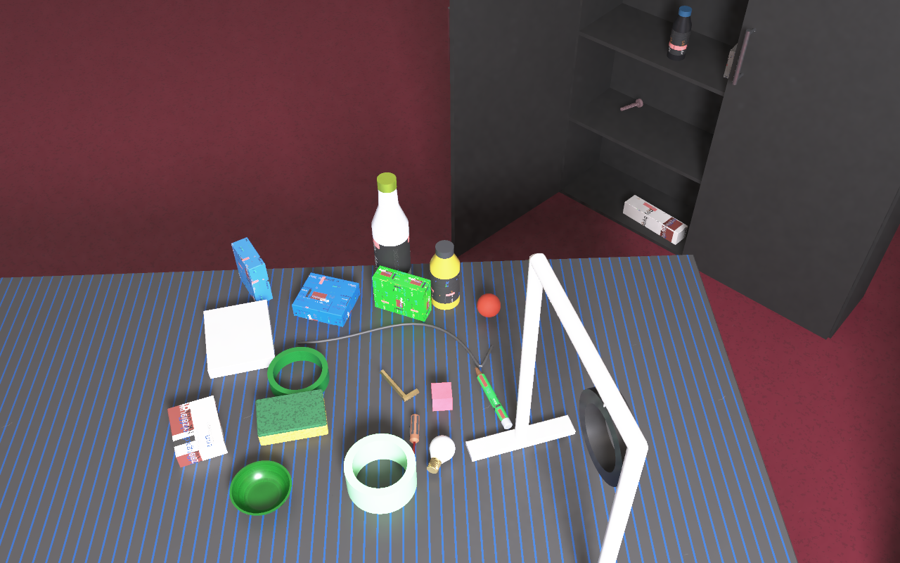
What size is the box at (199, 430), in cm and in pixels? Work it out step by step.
True size ~ 7.0 cm
Edges: (172, 438), (220, 424)
Size in the image = sqrt((220 - 172)**2 + (438 - 424)**2) = 50 px
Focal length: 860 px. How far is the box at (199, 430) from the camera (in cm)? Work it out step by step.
Depth = focal length * true size / size in the image = 860 * 7.0 / 50 = 120.4 cm
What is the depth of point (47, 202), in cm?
260.3
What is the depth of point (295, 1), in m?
3.45
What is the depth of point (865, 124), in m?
1.81
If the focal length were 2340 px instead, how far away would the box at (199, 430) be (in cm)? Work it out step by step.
Depth = focal length * true size / size in the image = 2340 * 7.0 / 50 = 327.6 cm
